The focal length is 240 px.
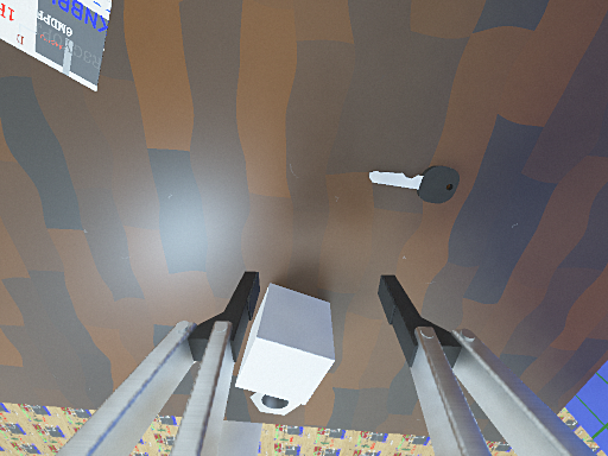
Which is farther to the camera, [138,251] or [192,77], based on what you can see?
[138,251]

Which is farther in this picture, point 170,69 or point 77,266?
point 77,266

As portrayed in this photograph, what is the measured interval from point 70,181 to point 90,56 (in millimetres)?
75

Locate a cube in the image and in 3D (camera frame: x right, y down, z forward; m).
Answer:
(287, 346), at (-0.009, 0.068, 0.139)

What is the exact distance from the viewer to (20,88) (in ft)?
0.428

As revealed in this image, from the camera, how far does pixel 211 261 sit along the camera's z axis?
6.86 inches

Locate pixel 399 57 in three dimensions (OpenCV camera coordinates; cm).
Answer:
(4.8, -8.5, 11.9)

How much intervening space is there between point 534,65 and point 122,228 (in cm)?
25.7

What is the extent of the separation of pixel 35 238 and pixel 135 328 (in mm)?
98

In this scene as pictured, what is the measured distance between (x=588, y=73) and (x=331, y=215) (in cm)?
14.6

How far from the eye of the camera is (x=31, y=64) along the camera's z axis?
0.125 m

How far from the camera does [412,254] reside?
16.7 cm

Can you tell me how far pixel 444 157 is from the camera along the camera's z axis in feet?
0.455

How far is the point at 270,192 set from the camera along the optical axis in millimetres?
151

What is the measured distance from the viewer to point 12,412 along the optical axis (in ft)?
5.265

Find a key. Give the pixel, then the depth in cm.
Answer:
(424, 182), 14.2 cm

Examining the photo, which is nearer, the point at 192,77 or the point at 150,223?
the point at 192,77

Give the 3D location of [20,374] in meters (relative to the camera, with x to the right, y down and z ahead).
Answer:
(-0.281, 0.146, 0.238)

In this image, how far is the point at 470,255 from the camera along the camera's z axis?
6.52 inches
